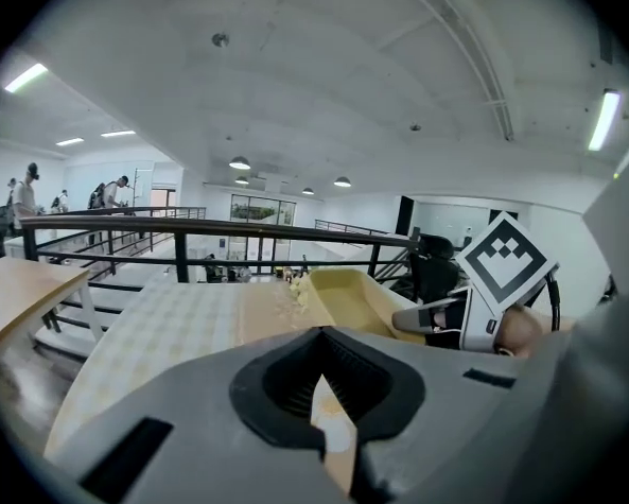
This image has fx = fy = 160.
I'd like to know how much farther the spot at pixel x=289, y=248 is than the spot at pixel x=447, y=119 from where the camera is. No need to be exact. about 20 feet
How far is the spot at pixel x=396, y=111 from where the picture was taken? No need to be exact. about 8 feet
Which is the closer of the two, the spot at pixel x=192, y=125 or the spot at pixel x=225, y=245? the spot at pixel x=192, y=125
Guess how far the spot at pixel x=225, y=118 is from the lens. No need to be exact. about 10 feet
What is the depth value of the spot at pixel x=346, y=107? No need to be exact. about 9 feet
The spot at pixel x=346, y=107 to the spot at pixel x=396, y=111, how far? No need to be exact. about 3 feet
